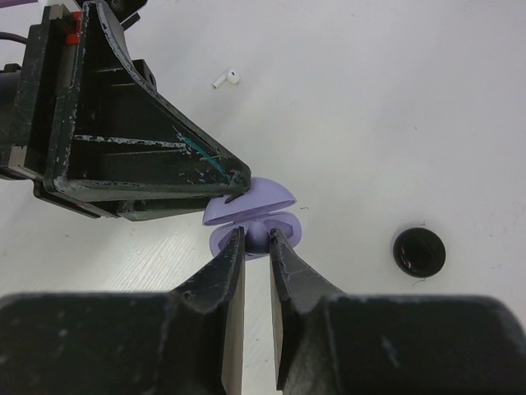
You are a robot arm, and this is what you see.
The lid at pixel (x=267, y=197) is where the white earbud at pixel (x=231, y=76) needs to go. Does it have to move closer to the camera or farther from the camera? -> closer
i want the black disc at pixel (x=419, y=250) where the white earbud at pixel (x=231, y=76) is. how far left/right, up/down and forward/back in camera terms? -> 18.7 centimeters left; 18.7 centimeters up; 4.9 centimeters forward
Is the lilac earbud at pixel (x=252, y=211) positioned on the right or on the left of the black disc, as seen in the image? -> left
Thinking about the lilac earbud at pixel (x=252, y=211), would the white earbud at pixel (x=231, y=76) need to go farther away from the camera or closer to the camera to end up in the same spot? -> closer
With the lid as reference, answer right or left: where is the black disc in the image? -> right
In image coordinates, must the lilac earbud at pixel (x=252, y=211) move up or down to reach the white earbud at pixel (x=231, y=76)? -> up
